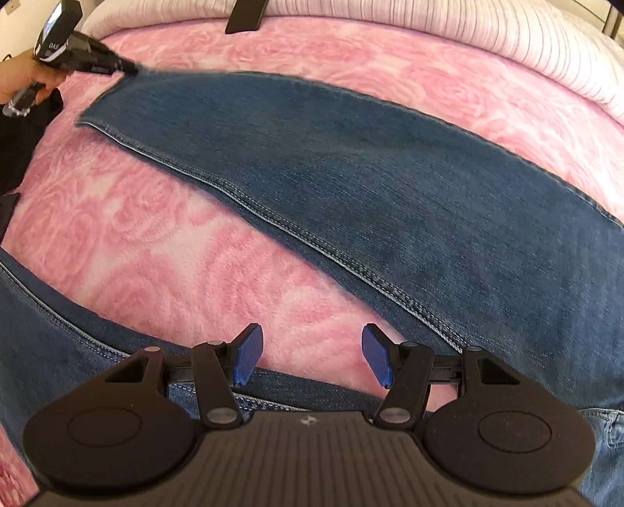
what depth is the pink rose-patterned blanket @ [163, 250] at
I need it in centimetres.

19.5 centimetres

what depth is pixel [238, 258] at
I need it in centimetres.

19.1 centimetres

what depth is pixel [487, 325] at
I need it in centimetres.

16.7 centimetres

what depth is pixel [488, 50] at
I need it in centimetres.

35.0 centimetres

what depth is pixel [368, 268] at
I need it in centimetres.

18.4 centimetres

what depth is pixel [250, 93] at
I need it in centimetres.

27.4 centimetres

